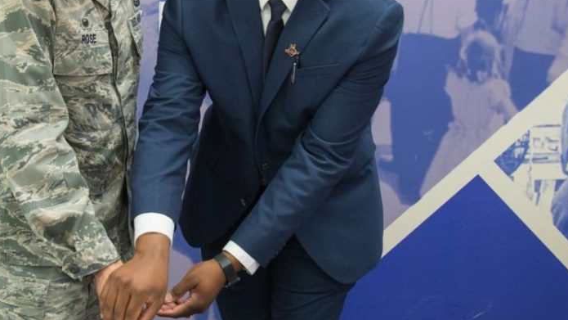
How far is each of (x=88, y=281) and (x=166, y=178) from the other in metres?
0.28

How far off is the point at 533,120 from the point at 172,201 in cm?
160

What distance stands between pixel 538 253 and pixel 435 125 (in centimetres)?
57

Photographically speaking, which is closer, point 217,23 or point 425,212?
point 217,23

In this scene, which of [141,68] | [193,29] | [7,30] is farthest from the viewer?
[141,68]

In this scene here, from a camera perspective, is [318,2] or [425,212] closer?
[318,2]

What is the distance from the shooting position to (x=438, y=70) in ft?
10.6

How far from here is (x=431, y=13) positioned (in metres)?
3.19

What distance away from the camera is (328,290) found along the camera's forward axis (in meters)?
2.34

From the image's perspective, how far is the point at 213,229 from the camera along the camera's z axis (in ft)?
7.84

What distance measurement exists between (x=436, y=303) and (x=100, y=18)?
1772 mm

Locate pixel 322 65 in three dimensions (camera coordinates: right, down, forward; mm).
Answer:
(86, -211, 2193)

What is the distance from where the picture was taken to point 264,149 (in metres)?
2.29

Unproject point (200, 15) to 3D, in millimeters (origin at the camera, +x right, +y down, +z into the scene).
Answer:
(-191, -329, 2220)

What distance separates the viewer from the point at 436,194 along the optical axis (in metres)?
3.30

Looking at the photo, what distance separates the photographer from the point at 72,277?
2.04m

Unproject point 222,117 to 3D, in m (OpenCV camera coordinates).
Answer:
(-0.14, -0.10, 2.29)

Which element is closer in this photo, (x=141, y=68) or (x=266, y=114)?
(x=266, y=114)

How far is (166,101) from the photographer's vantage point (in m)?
2.22

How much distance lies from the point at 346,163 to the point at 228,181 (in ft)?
0.98

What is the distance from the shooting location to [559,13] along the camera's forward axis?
3.20m

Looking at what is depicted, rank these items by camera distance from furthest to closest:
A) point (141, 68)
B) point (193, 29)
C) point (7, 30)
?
point (141, 68) → point (193, 29) → point (7, 30)

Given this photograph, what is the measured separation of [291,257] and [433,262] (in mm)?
1134
